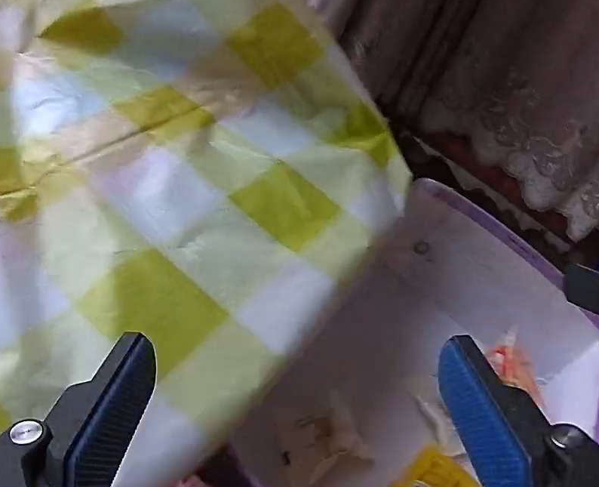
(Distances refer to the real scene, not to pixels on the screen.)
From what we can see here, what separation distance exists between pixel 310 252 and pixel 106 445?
0.192 m

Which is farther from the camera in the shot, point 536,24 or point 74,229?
point 536,24

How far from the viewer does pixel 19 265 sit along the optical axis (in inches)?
7.49

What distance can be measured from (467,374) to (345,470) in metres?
0.254

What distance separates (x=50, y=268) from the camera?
19.7cm

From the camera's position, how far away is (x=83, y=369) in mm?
174

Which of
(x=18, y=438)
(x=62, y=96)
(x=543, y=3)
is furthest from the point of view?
(x=543, y=3)

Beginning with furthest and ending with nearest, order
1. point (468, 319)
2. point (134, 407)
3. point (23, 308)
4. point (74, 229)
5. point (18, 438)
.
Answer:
point (468, 319), point (74, 229), point (23, 308), point (134, 407), point (18, 438)

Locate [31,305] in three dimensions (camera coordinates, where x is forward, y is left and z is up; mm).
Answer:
(182, 119, -29)

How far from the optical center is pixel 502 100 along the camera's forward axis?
1.432 meters

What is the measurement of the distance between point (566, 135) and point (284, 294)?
1.485 meters

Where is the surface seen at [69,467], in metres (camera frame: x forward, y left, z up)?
(0.066, 0.039, -0.039)

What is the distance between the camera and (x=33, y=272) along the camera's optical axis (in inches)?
7.54

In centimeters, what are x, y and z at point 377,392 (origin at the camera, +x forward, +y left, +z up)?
(36.9, -6.5, -12.4)

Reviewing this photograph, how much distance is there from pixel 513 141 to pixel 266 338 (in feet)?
5.038

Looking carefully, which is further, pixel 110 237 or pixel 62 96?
pixel 62 96

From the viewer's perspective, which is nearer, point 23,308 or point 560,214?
point 23,308

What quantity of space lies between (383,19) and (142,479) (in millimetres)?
1042

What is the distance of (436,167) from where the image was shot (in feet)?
5.702

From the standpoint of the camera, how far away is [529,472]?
2.60 inches

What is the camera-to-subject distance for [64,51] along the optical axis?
30.8 centimetres

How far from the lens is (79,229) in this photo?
0.712 ft

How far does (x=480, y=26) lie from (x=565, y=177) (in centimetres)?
59.8
